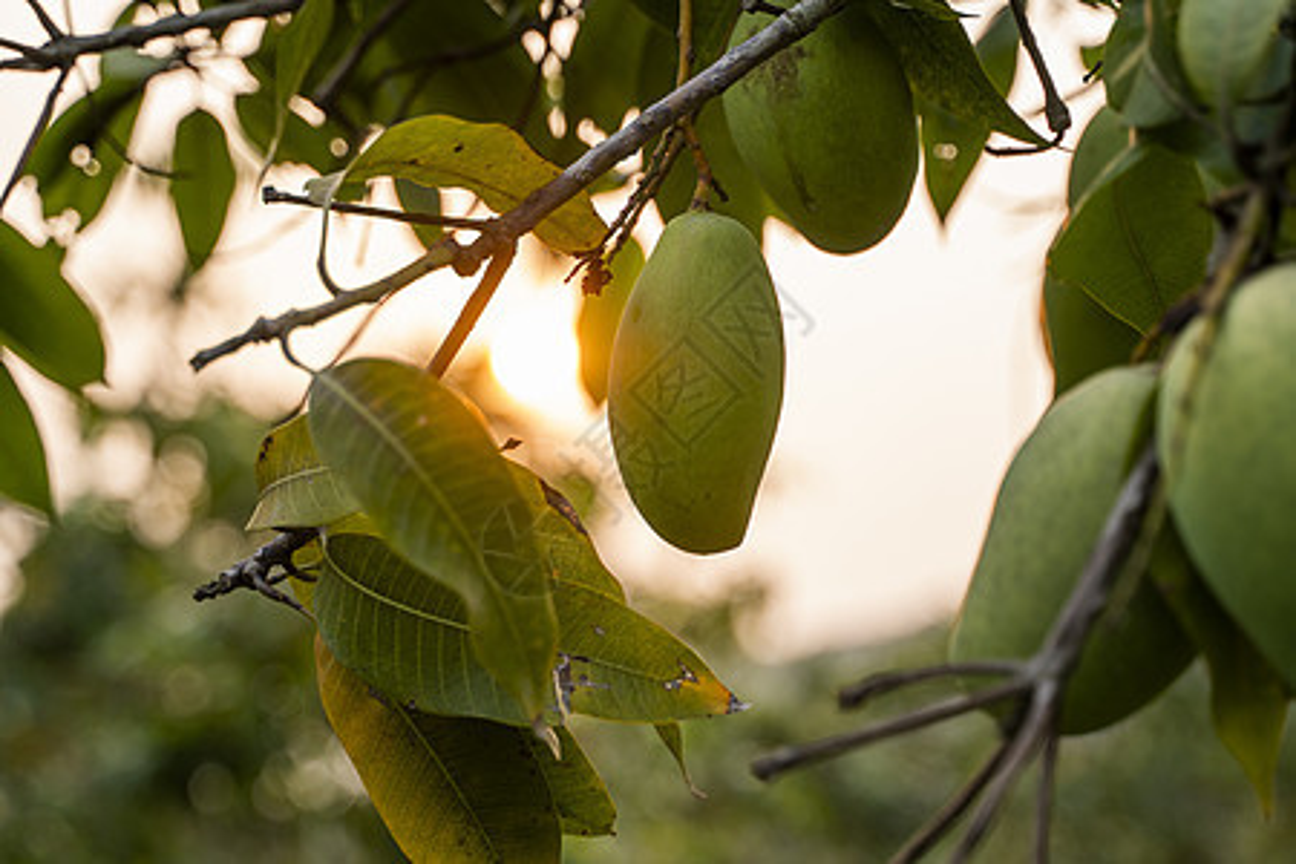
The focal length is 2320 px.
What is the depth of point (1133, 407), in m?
0.660
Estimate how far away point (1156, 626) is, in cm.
67.0
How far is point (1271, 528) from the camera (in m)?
0.609
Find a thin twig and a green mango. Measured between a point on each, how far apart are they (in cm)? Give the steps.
Thin twig: pixel (882, 730), depth ≈ 57.2 cm
Green mango: pixel (1064, 545), depth ≈ 67.1 cm
Difference across the image ≈ 7.5 cm
Depth difference = 67.1 - 57.2 = 9.9 cm
Distance = √(difference across the image² + depth difference²) = √(7.5² + 9.9²) = 12.4 cm
